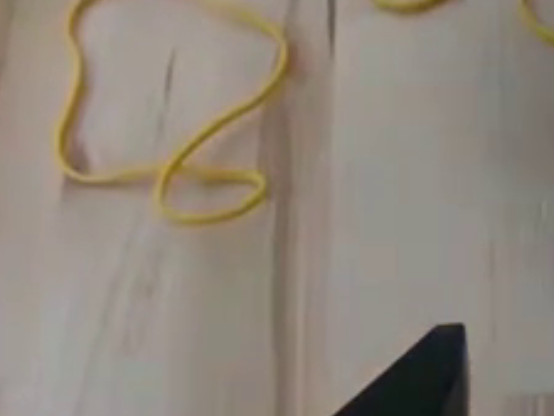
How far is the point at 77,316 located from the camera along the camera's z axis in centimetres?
24.9

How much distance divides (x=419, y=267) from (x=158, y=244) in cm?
8.0

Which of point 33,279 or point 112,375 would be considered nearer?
point 112,375

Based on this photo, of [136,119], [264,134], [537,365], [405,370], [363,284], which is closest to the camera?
[405,370]

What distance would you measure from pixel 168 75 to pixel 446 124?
0.097m

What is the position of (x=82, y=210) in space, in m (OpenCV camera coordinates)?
(-0.057, 0.001, 0.267)

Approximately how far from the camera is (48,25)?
12.21 inches

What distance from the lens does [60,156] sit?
27.9cm

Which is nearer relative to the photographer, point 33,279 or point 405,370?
point 405,370

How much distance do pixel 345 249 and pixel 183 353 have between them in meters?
0.052

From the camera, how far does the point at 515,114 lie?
0.741 ft

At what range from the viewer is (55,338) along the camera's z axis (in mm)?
249

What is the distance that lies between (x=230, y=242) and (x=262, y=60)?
0.064m

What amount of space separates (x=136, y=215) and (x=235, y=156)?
1.34 inches

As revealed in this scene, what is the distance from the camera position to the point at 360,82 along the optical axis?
251mm

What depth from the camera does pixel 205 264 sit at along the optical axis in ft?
0.793

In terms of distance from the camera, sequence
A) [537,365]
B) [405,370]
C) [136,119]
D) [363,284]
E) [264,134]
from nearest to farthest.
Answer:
[405,370] < [537,365] < [363,284] < [264,134] < [136,119]

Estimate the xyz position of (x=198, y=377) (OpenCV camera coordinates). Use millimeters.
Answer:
(-20, 46, 226)

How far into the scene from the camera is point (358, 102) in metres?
0.248

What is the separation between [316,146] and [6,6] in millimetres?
142

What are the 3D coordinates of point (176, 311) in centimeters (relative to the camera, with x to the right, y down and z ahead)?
(-2.7, 2.9, 23.8)

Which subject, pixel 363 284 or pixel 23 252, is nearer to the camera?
pixel 363 284

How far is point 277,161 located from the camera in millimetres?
249
